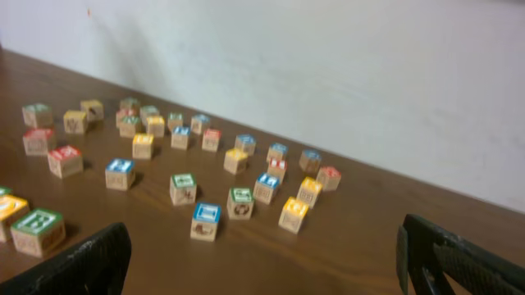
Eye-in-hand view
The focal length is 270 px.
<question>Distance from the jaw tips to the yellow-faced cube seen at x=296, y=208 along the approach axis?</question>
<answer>22.7 centimeters</answer>
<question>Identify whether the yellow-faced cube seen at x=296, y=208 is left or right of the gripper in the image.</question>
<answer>right</answer>
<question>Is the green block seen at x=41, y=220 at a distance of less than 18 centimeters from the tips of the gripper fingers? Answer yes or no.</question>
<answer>no</answer>
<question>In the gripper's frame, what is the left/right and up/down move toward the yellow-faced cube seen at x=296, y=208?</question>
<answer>4.9 centimeters right, 16.0 centimeters down</answer>
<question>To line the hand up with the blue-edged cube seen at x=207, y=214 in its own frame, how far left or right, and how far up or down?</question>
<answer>6.5 centimeters left, 13.6 centimeters down</answer>
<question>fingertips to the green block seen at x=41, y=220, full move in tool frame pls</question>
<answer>22.2 centimeters left, 10.7 centimeters down, 13.8 centimeters forward</answer>
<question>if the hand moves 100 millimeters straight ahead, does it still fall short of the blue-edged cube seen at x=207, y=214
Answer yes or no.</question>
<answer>yes</answer>
